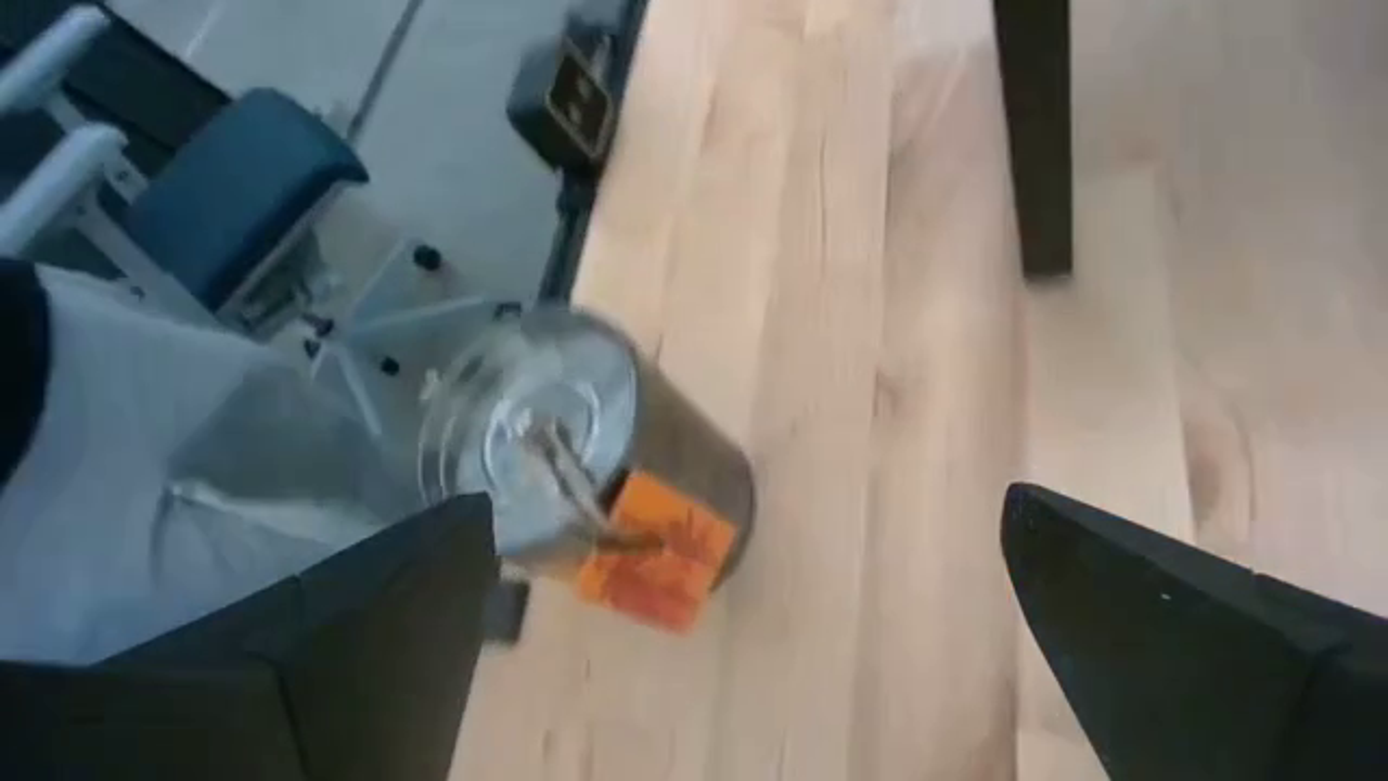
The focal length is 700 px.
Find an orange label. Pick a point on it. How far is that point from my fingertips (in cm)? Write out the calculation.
Where the fingertips would meet: pixel (756, 513), depth ≈ 10.9 cm
Orange label: pixel (653, 584), depth ≈ 19.4 cm
Ahead = object depth - fingertip depth = 19.4 - 10.9 = 8.5 cm
Right of the fingertips ≈ -2.0 cm
Down from the fingertips ≈ 3.4 cm
Straight-line distance = sqrt(ahead^2 + right^2 + down^2) = sqrt(8.5^2 + (-2.0)^2 + 3.4^2) = 9.4 cm
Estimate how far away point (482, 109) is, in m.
1.998
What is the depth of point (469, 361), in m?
0.219
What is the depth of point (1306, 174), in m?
0.223
